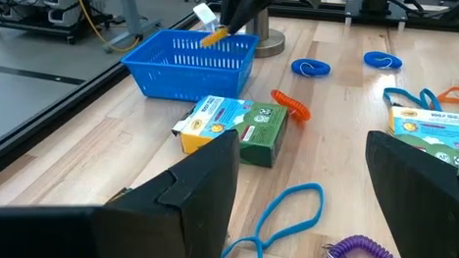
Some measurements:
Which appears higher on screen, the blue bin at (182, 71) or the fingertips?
the blue bin at (182, 71)

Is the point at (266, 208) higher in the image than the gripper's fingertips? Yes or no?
no

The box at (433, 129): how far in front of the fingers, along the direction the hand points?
7.4 in

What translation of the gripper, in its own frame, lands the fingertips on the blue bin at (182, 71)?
4.8 in to the left; 1.9 in down; 10.3 in forward

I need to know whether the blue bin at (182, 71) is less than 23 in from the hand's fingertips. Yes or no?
yes

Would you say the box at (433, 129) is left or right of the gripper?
right

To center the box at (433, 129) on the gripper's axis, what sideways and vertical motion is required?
5.8 in to the right; 3.5 in down

